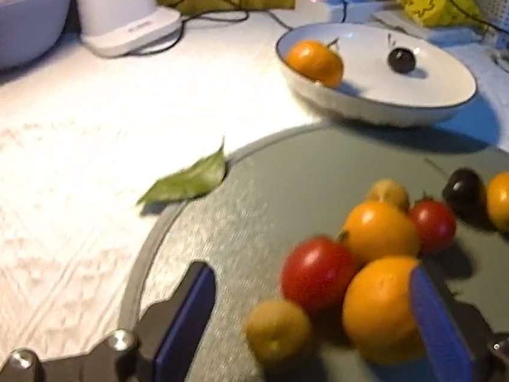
Operator: Considering only the image's vertical axis, to reach the red tomato near <316, 281>, which way does the mandarin near <315, 62> need to move?
Robot: Down
Operator: Which way, left or right, should the dark cherry near <400, 59> be dragged across the image to reach the red tomato near <316, 281>?
Robot: Left
Operator: State whether the white bowl near <431, 89> lies to the right or left of the mandarin near <315, 62> as seen in the image.
Robot: Right
Operator: Which way, up or down in the image, would the mandarin near <315, 62> have to slide to end up at the small yellow-green fruit near <279, 332>?
Robot: Down
Operator: To head to the large orange near <384, 308>, should the mandarin near <315, 62> move down or up in the image?
Robot: Down
Operator: The white bowl near <431, 89> is the target. Which way does the small yellow-green fruit near <279, 332> have to move in the image to reach it, right or left?
Robot: Right
Operator: In the wrist camera's frame, what's the left/right, up/down and forward/back translation from the white bowl near <431, 89> to the large orange near <384, 308>? Measure in cm. A rough figure will do.
Robot: Left 9 centimeters; down 13 centimeters; back 20 centimeters
Operator: What is the depth of the mandarin near <315, 62> relative to the red tomato near <316, 281>, as seen from the camera: farther or closer?
Robot: Farther
